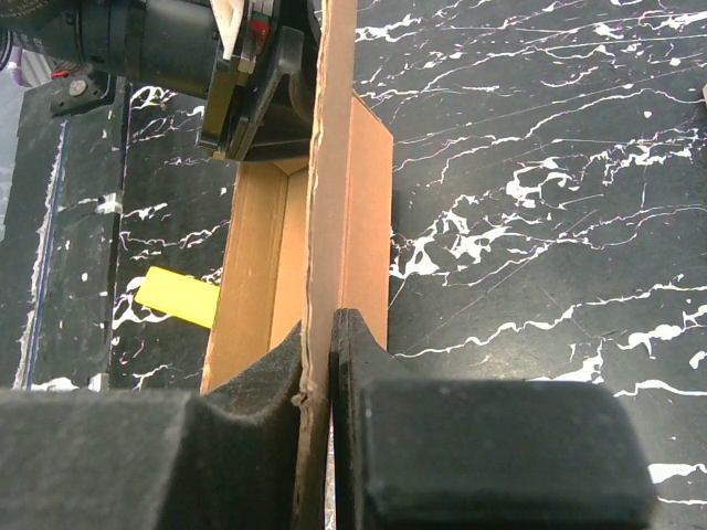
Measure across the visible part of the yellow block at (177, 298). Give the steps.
Actual size ~ 2.9 cm
Edge pixels: (172, 315), (185, 277)
Size in pixels = sqrt((185 - 172)**2 + (315 - 277)**2) = 40 px
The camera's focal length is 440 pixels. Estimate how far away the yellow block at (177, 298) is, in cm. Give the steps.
Depth = focal length * actual size / size in pixels = 440 * 2.9 / 40 = 31.9 cm
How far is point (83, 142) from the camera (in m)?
0.420
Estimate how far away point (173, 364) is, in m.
0.309
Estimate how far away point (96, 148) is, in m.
0.413
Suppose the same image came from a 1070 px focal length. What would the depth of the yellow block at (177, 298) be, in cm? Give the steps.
Depth = focal length * actual size / size in pixels = 1070 * 2.9 / 40 = 77.6 cm
